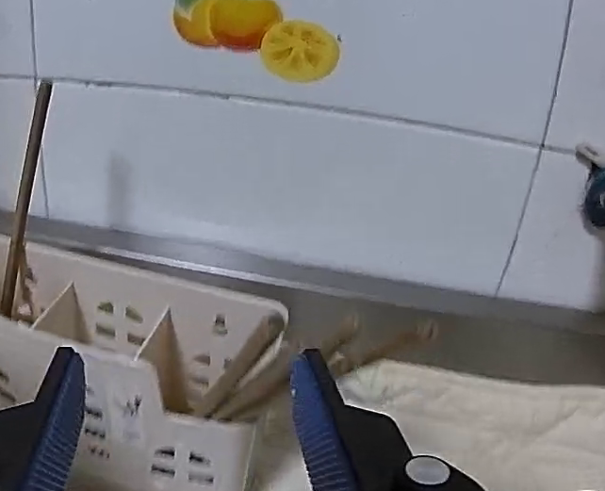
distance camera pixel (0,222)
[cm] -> ~38.9 cm
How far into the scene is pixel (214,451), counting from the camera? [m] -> ~0.291 m
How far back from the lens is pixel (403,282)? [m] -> ~0.393 m
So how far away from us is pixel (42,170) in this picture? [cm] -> ~38.6 cm
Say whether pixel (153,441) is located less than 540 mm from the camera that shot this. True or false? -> true
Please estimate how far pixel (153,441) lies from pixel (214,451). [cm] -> ~3.3 cm
